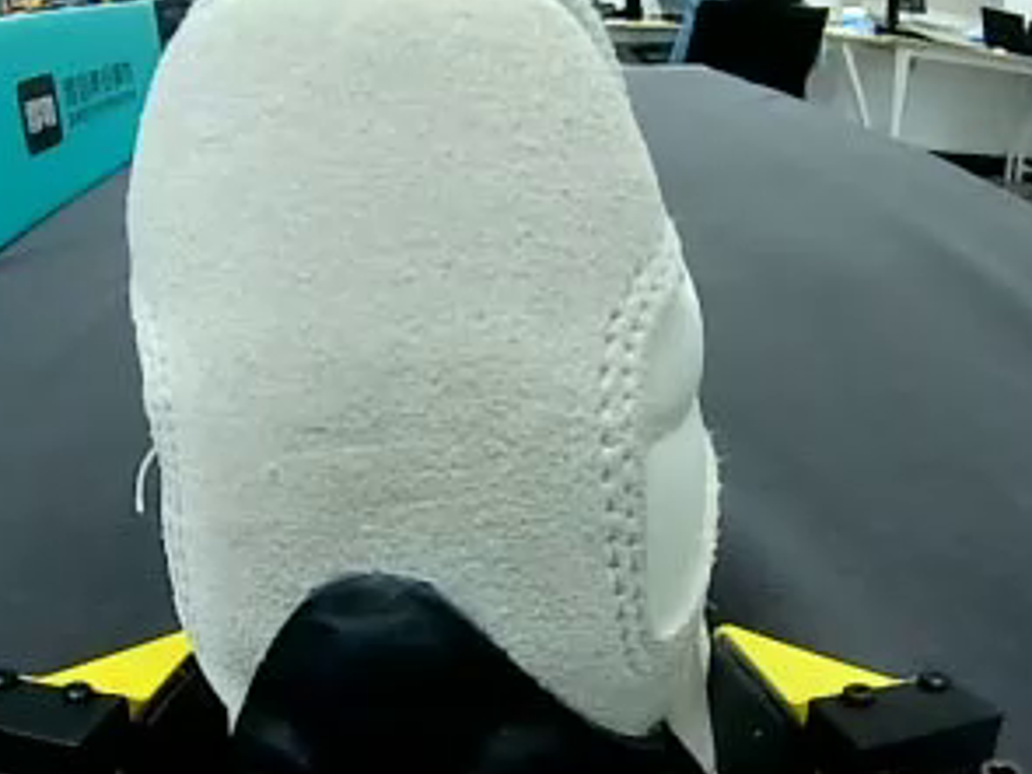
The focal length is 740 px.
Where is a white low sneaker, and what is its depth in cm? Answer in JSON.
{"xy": [411, 348], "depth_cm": 6.7}
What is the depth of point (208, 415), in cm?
7.0
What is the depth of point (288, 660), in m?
0.07
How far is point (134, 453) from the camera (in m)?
0.20
